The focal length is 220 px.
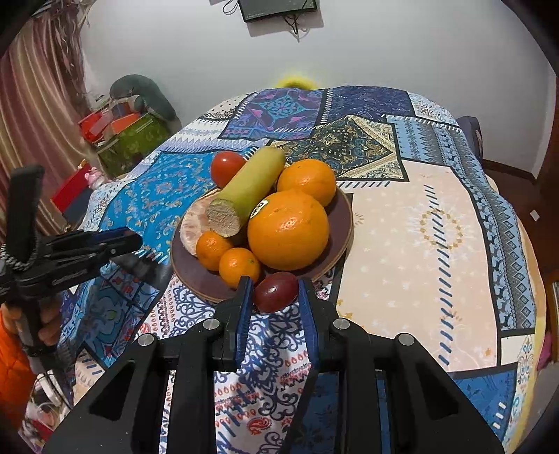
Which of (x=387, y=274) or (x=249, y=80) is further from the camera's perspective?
(x=249, y=80)

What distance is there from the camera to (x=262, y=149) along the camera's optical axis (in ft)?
0.741

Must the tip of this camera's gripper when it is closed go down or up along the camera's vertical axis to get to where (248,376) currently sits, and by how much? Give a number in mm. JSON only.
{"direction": "down", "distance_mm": 72}

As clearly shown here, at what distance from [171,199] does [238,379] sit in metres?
0.264

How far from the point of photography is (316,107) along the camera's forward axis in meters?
0.443

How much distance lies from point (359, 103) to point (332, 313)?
0.453 m

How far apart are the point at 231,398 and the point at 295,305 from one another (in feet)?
0.300

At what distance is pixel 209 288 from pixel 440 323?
0.656ft

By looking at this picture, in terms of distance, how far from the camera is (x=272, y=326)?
160 millimetres

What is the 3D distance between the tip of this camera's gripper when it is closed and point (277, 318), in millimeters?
46

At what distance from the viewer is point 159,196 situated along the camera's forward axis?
0.317 meters

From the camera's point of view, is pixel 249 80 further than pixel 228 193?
Yes

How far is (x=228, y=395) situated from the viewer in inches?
4.92

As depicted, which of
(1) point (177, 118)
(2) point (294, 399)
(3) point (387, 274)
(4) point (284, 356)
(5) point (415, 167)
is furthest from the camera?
(1) point (177, 118)

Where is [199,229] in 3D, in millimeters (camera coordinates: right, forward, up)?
(-77, 219, 2)

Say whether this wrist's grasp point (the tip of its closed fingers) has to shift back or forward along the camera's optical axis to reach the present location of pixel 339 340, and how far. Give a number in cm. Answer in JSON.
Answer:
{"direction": "back", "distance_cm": 6.0}

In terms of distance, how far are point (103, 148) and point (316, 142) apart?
157.4 centimetres

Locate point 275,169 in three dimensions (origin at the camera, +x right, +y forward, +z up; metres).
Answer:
(0.003, 0.213, 0.063)

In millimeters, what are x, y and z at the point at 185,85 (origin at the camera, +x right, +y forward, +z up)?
(-599, 1142, 1005)

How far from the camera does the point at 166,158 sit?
427 millimetres

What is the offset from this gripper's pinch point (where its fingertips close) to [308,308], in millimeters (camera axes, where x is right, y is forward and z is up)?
(14, -40, 3)

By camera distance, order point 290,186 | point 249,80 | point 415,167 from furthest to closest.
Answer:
point 249,80 → point 415,167 → point 290,186

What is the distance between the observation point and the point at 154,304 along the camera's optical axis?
7.72 inches

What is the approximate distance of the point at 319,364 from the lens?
63 mm

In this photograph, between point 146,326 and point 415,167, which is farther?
point 415,167

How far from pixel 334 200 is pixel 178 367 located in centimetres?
20.9

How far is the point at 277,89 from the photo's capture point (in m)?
0.506
